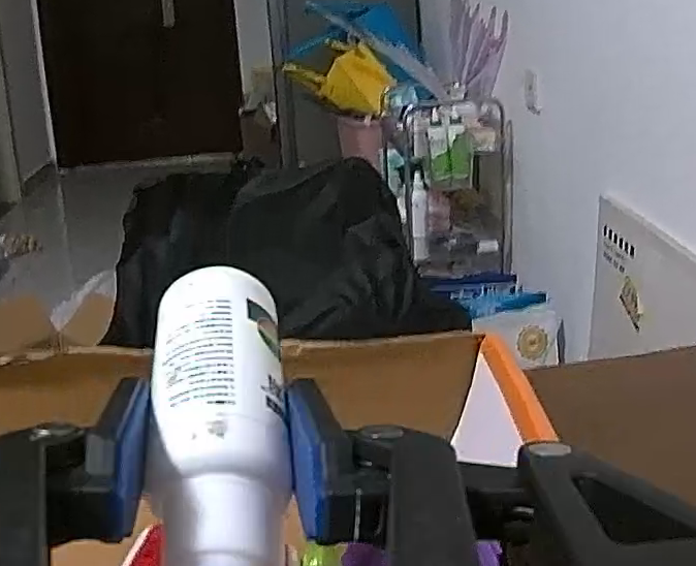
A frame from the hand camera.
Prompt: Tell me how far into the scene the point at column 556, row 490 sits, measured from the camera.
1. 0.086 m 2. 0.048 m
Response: 1.

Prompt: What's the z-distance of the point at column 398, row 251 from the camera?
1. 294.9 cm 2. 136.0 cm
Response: 2.

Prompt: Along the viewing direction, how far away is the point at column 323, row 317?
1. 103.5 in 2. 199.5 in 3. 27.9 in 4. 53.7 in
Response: 4.

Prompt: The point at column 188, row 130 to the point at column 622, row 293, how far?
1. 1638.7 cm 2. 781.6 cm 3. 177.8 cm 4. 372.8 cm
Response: 4.

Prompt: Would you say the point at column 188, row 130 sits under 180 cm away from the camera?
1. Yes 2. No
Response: 2.

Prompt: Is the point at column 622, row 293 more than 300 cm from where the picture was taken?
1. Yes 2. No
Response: 2.

